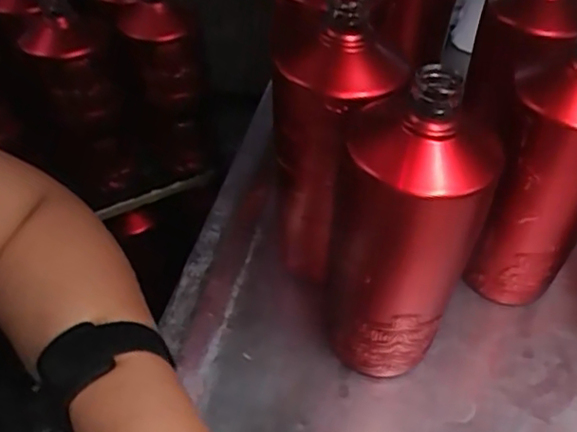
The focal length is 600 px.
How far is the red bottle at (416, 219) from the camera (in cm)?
35.2
